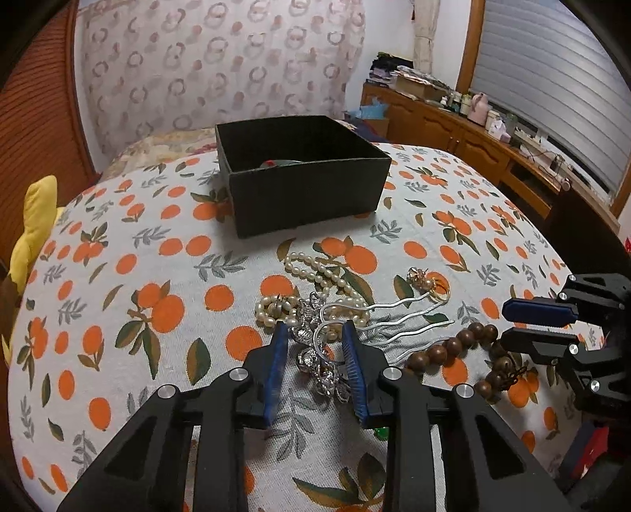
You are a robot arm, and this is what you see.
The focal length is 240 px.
Estimate the camera's range to the surface at <333, 104>.
71.2 in.

distance camera the surface at <133, 321>
4.9 in.

For this image, is the camera closer to the surface at <221, 223> or not, when compared with the surface at <178, 265>?
Nope.

Say which is more distant from the camera: the surface at <297, 436> or the surface at <371, 175>.
The surface at <371, 175>.

Determine whether the surface at <343, 202> is positioned at a distance of less than 3 in from the camera.
Nope.

